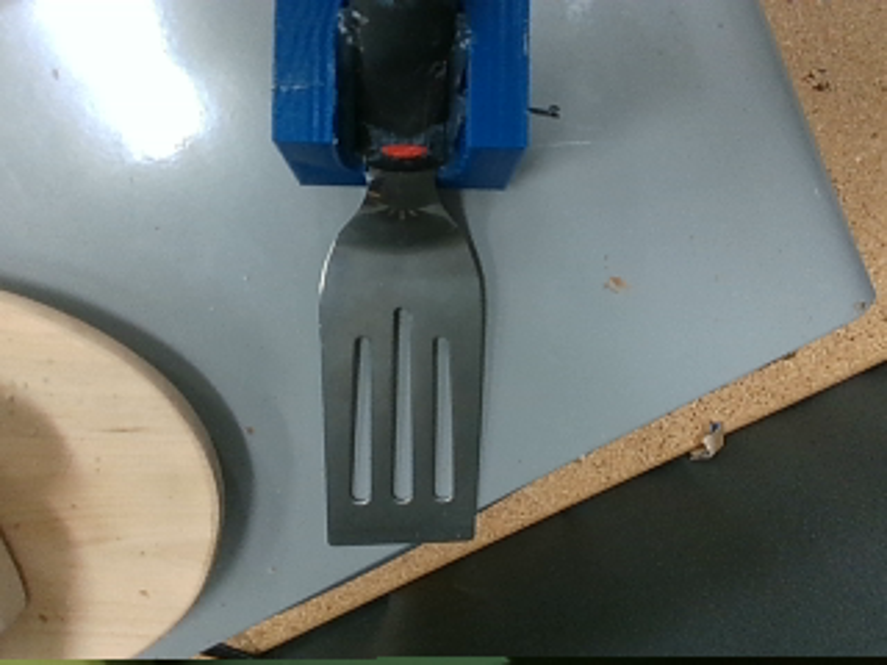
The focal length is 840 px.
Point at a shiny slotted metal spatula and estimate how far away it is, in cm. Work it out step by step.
Pixel: (403, 286)
Endpoints: (325, 272), (478, 272)
Apparent size = 478 - 325 = 153 px
True size ~ 3.9 cm
Depth = focal length * true size / apparent size = 840 * 3.9 / 153 = 21.4 cm
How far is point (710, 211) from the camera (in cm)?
22.3
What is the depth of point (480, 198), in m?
0.219
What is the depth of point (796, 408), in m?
0.488
